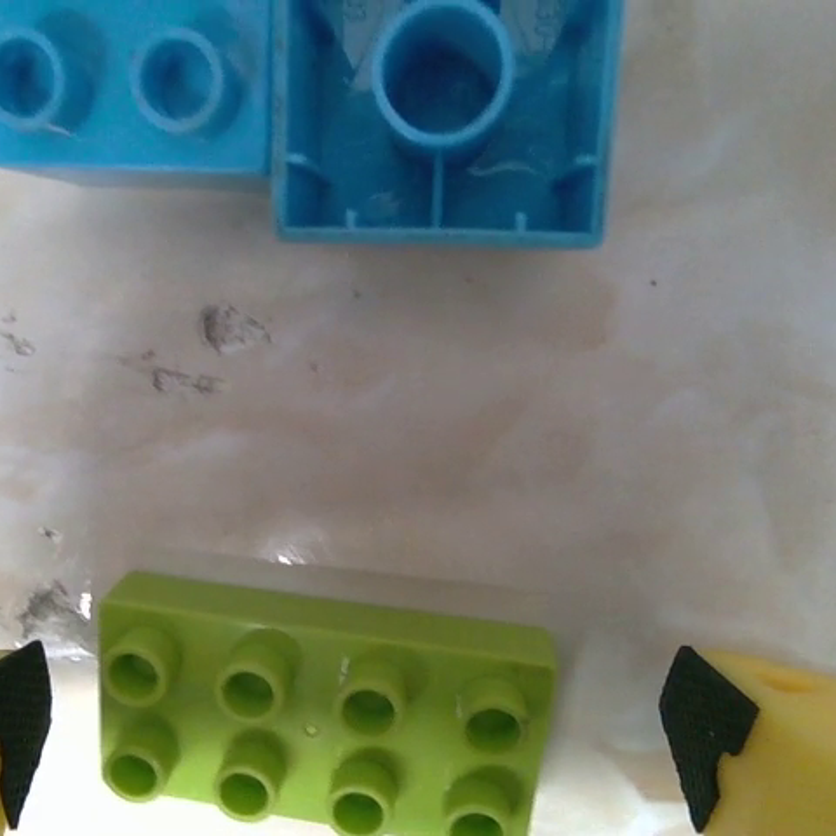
Operator: To find the green brick located at (357, 718) in the image after spotting the blue brick located at (107, 91), should I look left or right?
Robot: right
Operator: If I want to set a napkin beside the green brick located at (357, 718) on the side facing the blue brick located at (107, 91), which side of the green brick located at (357, 718) is that in the image, left or right?
Robot: left
